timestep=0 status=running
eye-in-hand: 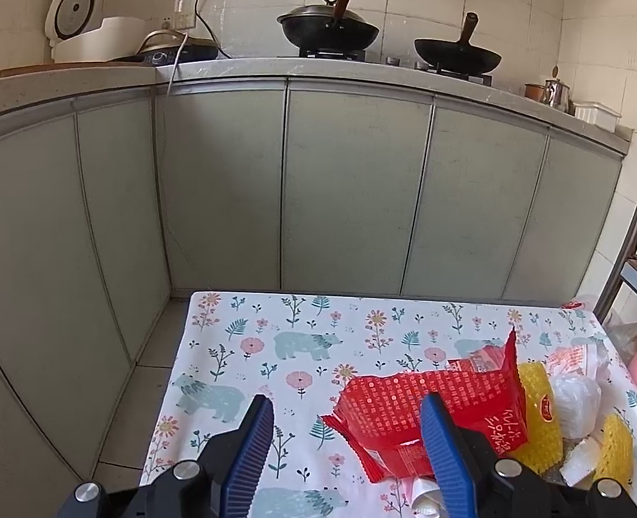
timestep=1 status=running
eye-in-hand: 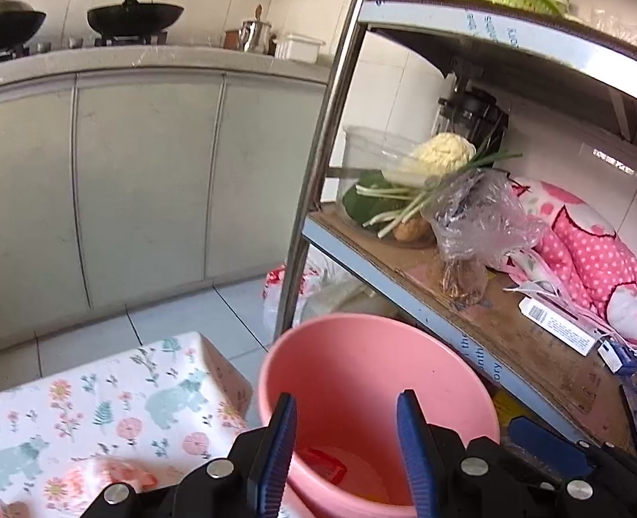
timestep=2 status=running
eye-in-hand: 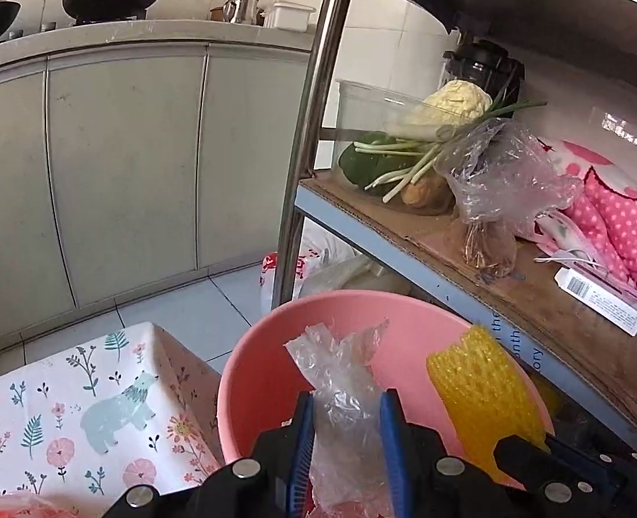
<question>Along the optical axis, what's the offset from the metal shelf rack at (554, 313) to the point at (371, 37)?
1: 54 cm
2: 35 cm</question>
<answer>1</answer>
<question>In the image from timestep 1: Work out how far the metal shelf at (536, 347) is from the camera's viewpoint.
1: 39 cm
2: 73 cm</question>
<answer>1</answer>
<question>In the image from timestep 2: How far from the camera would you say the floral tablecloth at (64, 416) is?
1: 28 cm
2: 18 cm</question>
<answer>2</answer>
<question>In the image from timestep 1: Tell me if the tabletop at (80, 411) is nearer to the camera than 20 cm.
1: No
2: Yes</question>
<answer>1</answer>
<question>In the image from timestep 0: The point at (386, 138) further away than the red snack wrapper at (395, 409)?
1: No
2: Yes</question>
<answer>2</answer>
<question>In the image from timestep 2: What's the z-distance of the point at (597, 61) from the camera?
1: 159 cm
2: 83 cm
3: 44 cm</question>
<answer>3</answer>
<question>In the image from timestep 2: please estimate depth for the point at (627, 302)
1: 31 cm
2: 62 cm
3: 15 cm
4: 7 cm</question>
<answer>1</answer>
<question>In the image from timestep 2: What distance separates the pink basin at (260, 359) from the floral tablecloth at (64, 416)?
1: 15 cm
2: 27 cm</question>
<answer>1</answer>
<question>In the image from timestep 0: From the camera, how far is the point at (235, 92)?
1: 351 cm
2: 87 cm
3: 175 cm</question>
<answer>2</answer>
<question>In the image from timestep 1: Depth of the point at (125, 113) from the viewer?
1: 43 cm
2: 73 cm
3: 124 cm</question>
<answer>2</answer>
